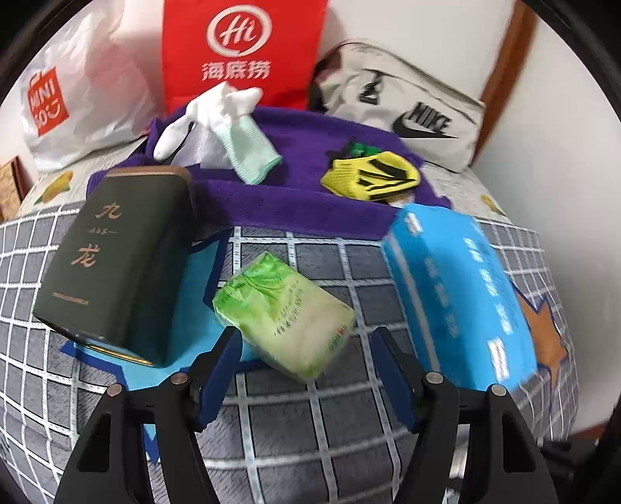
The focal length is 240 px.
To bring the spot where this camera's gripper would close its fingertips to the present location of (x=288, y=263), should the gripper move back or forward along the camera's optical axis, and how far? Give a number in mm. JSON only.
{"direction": "forward", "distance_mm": 52}

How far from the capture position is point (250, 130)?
19.4 centimetres

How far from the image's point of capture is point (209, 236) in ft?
0.590

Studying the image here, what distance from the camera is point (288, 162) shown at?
0.256m

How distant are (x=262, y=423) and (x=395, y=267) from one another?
15.5cm

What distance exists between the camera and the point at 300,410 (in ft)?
0.410

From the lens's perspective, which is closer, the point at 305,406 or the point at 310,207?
the point at 305,406

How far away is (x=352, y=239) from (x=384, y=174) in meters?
0.099

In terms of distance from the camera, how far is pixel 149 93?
0.230 meters

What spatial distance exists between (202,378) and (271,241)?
0.435ft

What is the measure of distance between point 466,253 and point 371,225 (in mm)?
84

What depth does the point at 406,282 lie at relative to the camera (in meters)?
0.175

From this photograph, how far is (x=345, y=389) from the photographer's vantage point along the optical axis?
0.453 feet

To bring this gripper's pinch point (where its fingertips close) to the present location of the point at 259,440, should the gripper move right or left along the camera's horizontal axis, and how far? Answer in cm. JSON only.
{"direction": "left", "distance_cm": 2.7}

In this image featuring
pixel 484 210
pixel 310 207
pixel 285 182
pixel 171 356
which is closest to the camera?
pixel 171 356

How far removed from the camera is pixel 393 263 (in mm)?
193

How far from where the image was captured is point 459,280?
13.3 cm

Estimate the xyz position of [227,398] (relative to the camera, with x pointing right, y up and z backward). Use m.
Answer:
(-0.047, -0.076, -0.120)

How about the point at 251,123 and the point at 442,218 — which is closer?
the point at 442,218

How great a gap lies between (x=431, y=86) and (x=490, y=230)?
263mm

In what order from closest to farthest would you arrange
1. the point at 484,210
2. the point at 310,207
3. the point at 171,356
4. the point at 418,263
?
the point at 171,356 < the point at 418,263 < the point at 310,207 < the point at 484,210

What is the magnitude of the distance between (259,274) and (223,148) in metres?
0.121

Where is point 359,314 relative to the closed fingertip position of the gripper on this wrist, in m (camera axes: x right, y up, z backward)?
(0.039, 0.001, -0.041)

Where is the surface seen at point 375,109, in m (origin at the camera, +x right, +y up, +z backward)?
(0.106, 0.245, -0.296)

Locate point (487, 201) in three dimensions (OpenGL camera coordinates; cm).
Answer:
(35.6, 13.3, -35.8)

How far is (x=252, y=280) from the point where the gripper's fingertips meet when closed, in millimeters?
42

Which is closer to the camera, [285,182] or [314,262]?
[314,262]
